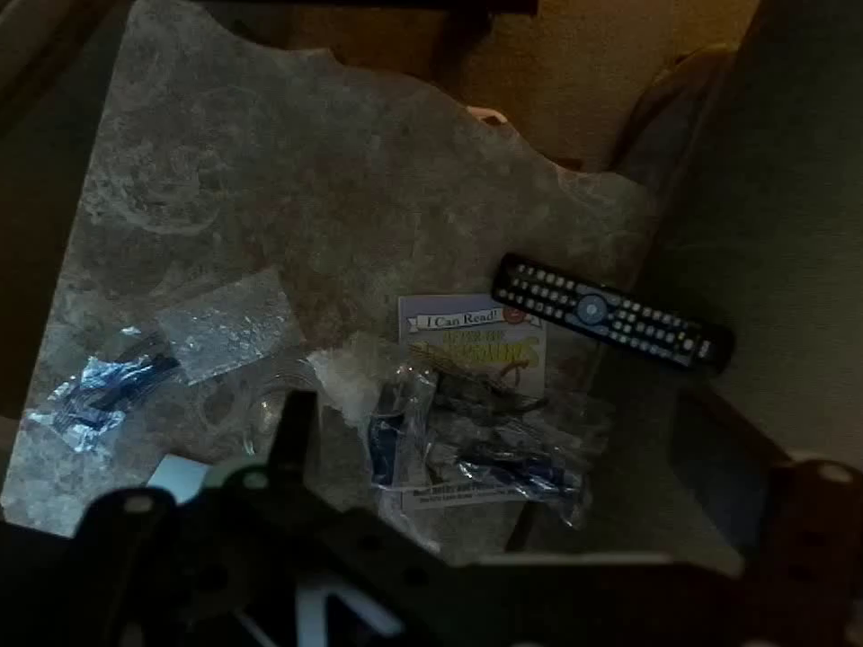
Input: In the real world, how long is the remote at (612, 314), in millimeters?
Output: 216
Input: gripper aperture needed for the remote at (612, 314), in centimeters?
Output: 4.7
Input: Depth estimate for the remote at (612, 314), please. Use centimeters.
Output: 58.3
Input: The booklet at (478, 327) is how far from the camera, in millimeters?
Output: 674
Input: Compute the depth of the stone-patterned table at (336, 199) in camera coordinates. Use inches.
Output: 25.3
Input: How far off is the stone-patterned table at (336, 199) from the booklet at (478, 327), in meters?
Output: 0.193
